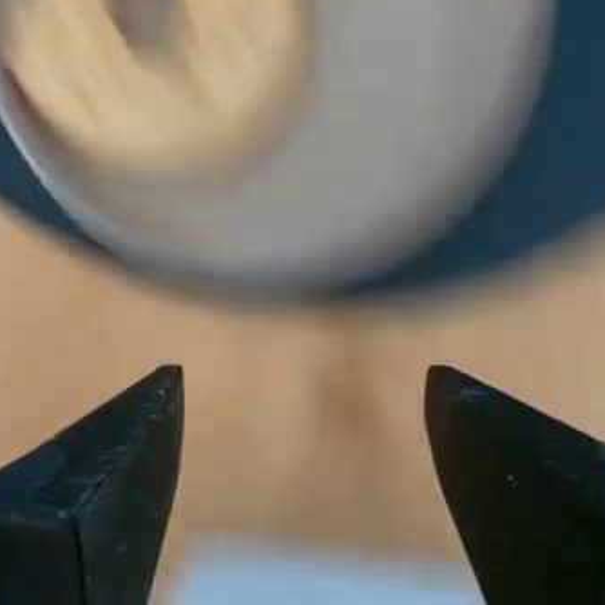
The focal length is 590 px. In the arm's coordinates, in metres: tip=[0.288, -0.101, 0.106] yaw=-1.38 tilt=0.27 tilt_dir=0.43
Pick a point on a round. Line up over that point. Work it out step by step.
Round: at (154, 28)
Going straight down, the gripper lands at: (296, 309)
Offset right in the image ≈ -0.049 m
Offset up in the image ≈ 0.099 m
Image right, in the arm's axes = (cos(yaw), sin(yaw)) = (cos(-1.38), sin(-1.38)) = (0.190, -0.982)
Image up, in the arm's axes = (-sin(yaw), cos(yaw)) = (0.982, 0.190)
Move = offset right · image right + offset up · image up = -0.049 · (0.190, -0.982) + 0.099 · (0.982, 0.190) = (0.088, 0.067) m
New position = tip + move = (0.288, -0.101) + (0.088, 0.067) = (0.376, -0.034) m
Length of the move = √(0.088² + 0.067²) = 0.111 m
Lined up already (within 0.02 m)? 0.111 ≥ 0.02, so no
